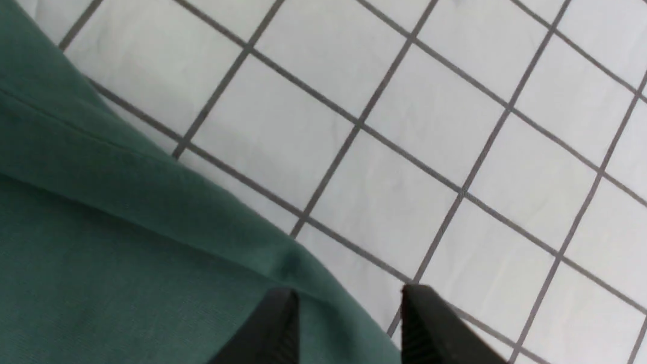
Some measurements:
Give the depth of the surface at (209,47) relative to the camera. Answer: around 20.5 centimetres
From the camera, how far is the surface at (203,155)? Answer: around 20.3 centimetres
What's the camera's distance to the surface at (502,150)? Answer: around 23.3 centimetres
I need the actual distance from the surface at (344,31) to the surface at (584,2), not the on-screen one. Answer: around 11.6 centimetres
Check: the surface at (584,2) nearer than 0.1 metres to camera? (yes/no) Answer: no
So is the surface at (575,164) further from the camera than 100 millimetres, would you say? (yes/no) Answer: yes
